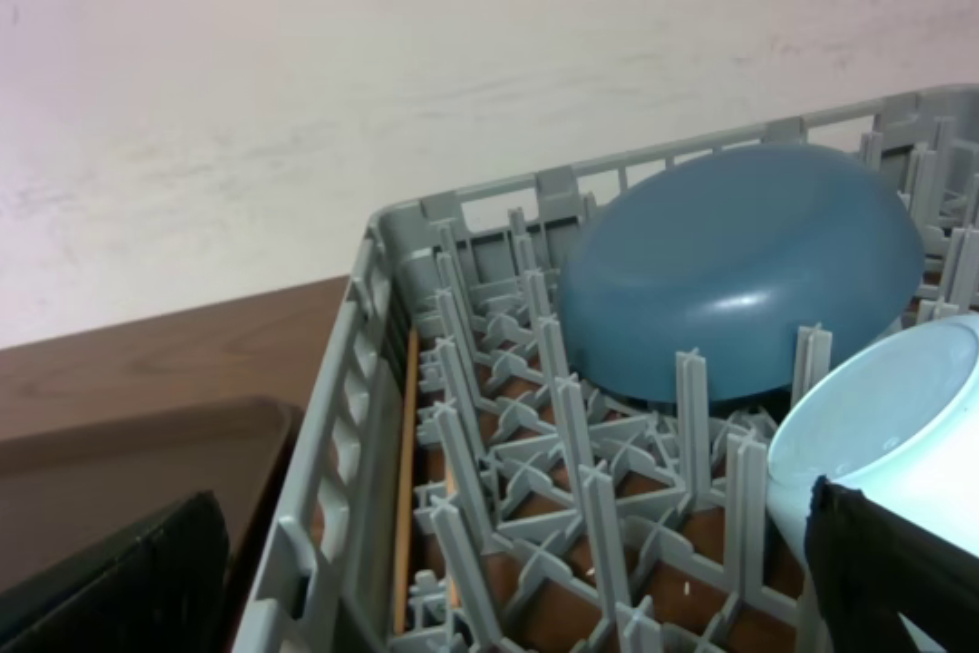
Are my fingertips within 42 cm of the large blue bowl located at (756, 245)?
yes
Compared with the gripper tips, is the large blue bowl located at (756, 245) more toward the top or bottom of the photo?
top
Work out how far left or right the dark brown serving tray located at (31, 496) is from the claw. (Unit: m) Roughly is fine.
left 0.32
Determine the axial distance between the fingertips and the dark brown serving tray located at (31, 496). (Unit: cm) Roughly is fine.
24
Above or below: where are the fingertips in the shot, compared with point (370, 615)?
above
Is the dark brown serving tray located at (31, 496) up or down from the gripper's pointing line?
down
